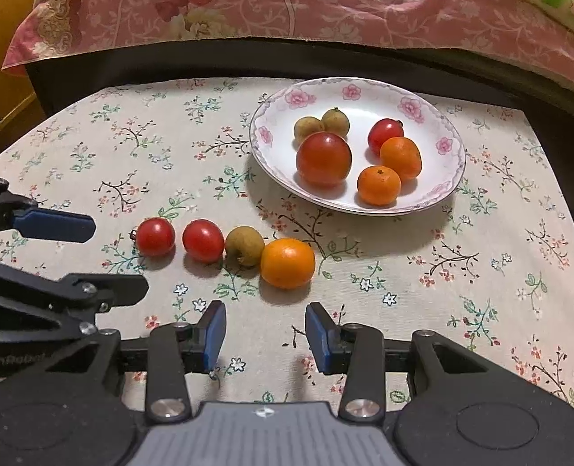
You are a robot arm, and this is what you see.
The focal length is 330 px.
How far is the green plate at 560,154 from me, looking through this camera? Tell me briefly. I don't see the green plate anywhere in the frame.
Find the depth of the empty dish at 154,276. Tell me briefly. I can't see the empty dish here.
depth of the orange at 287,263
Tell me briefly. It's 20.0 cm away.
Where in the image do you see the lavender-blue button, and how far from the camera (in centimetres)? I can't find the lavender-blue button in this picture.
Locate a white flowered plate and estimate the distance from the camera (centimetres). 444,186, 22.9 cm
